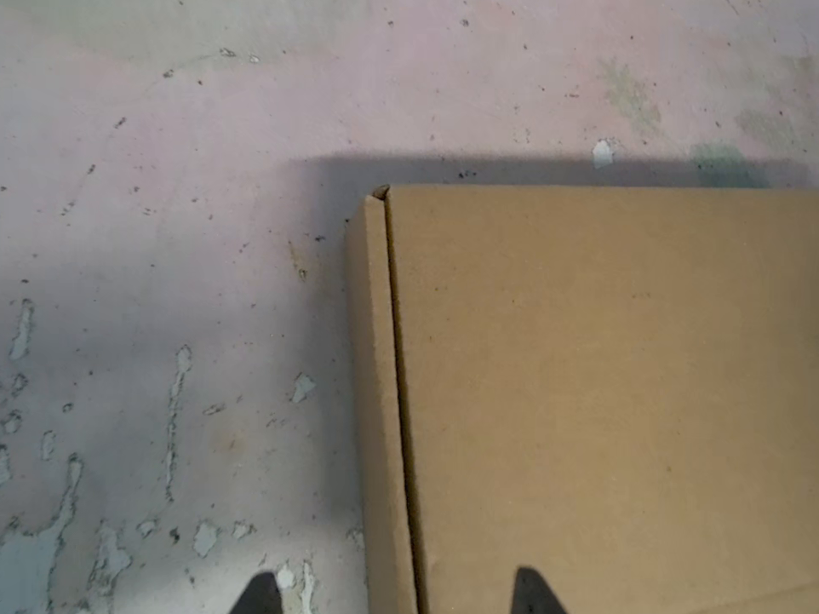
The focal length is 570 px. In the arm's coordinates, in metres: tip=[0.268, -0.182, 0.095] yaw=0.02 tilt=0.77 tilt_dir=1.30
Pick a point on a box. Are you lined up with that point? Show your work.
Box: pixel (660, 397)
Going straight down, the gripper lands at: (306, 521)
Offset right in the image ≈ 0.096 m
Offset up in the image ≈ 0.033 m
Image right, in the arm's axes = (cos(yaw), sin(yaw)) = (cos(0.02), sin(0.02)) = (1.000, 0.020)
Image up, in the arm's axes = (-sin(yaw), cos(yaw)) = (-0.020, 1.000)
Move = offset right × image right + offset up × image up = 0.096 × (1.000, 0.020) + 0.033 × (-0.020, 1.000) = (0.095, 0.035) m
New position = tip + move = (0.268, -0.182) + (0.095, 0.035) = (0.363, -0.147) m
Distance to move = √(0.095² + 0.035²) = 0.101 m
Lined up (within 0.02 m)? 0.101 ≥ 0.02, so no
